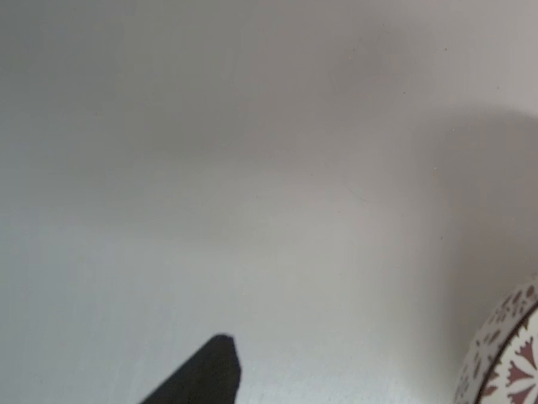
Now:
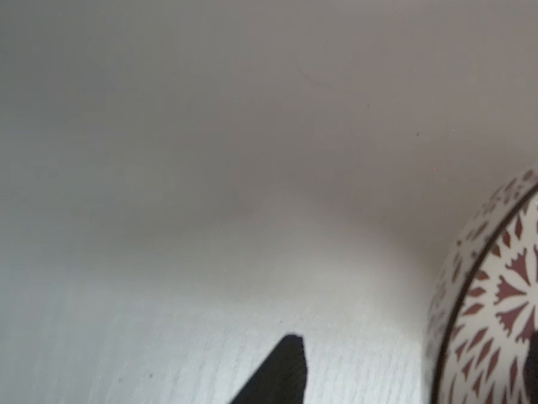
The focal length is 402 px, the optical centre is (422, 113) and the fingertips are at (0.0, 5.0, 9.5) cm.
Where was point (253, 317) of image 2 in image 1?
[307, 395]
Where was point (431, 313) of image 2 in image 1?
[457, 402]
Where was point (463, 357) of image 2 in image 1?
out of view
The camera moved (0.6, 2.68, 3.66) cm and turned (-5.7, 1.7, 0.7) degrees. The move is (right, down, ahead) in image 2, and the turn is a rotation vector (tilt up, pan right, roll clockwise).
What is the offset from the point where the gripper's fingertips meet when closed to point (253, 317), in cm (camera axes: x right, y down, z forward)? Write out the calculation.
Match in image 1: (307, 395)
Lens distortion: small
Corrected for the turn = (307, 395) rotated by (5.7, -1.7, -0.7) degrees = (305, 342)
Parallax in x = 305 − 253 = 52 px
Pixels from centre = 305 − 422 = -117 px
Depth = (focal length × move right − pixels from centre × move ahead) / parallax = (402 × 0.6 − (-117) × 3.66) / 52 = (241.2 − (-428.22)) / 52 = 669.42 / 52 = 12.9 cm
Right of the camera ≈ -5.4 cm
Down from the camera ≈ 6.1 cm
Offset = (right, down, depth) − fingertips = (-5.4, 6.1, 12.9) − (0.0, 5.0, 9.5) = (-5.4, 1.1, 3.4) cm
Would the fingertips close on that exact spot? no
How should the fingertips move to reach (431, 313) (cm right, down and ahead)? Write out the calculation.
Match in image 1: (457, 402)
Lens distortion: small, but non-square pixels can throw off triangulation
Estimated depth ≈ 12.3 cm
Right of the camera ≈ 0.3 cm
Down from the camera ≈ 5.7 cm
Offset = (right, down, depth) − fingertips = (0.3, 5.7, 12.3) − (0.0, 5.0, 9.5) = (0.3, 0.7, 2.8) cm
Would the fingertips close on that exact spot? no
